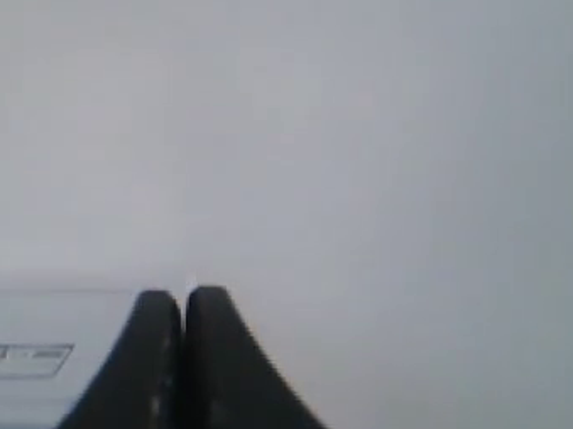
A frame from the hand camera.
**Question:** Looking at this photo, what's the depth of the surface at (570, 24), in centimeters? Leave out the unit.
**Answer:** 64.6

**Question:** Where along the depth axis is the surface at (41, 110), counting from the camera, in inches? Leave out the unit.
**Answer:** 24.7

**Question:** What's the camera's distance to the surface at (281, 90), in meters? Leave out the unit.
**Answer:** 0.639

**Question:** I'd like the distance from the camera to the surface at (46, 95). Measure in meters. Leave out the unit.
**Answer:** 0.626

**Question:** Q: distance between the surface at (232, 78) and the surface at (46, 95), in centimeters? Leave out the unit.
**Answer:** 14.6

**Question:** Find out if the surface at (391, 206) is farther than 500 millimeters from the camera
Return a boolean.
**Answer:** true

